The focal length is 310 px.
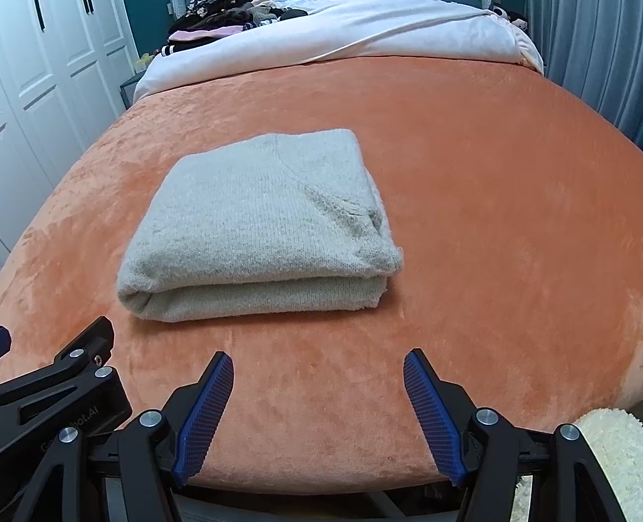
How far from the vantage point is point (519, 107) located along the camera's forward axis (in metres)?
0.612

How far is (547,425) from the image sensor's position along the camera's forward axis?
178mm

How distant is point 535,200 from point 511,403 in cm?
30.2

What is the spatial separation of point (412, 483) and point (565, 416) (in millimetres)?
151

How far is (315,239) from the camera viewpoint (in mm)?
246

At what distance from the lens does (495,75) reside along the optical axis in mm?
828

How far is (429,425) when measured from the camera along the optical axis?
0.083 meters

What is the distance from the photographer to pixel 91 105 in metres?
1.226

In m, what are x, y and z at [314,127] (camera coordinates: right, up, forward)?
(-0.012, 0.241, 0.516)

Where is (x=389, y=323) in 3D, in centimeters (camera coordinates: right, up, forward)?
(5.8, -5.3, 25.7)

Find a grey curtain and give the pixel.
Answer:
(615, 45)

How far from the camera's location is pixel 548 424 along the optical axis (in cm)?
17.9

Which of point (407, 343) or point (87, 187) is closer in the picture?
point (407, 343)

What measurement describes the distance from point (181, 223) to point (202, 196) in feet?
0.144

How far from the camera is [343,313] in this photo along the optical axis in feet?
0.872

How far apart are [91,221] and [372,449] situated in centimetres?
51.5

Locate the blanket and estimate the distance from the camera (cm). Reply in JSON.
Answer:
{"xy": [491, 219], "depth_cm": 33.4}

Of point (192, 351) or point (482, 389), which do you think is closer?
point (482, 389)

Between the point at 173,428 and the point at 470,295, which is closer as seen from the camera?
the point at 173,428
